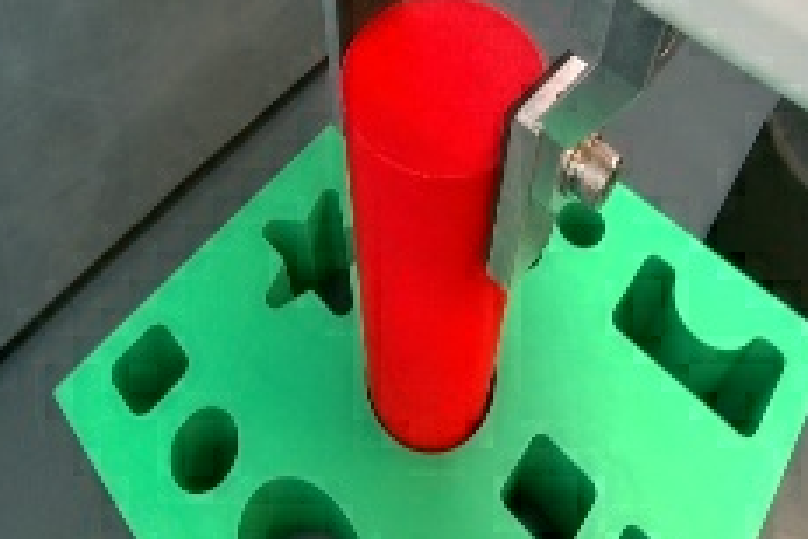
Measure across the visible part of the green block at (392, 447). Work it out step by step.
True size: about 26.8 cm
Edges: (67, 381), (759, 522)
Size in the image = sqrt((759 - 67)^2 + (522 - 381)^2) = 706 px
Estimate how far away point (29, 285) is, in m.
0.280
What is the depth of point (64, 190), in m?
0.286
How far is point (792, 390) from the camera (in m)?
0.213
